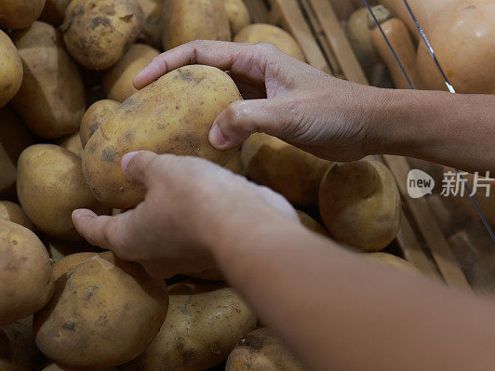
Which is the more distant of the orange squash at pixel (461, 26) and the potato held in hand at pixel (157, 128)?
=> orange squash
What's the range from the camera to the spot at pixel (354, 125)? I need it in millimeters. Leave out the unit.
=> 570
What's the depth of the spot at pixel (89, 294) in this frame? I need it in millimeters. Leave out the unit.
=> 506
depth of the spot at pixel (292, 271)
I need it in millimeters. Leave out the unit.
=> 380
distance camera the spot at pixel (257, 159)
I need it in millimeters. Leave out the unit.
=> 655
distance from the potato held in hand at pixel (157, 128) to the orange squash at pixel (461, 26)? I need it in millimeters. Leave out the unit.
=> 318
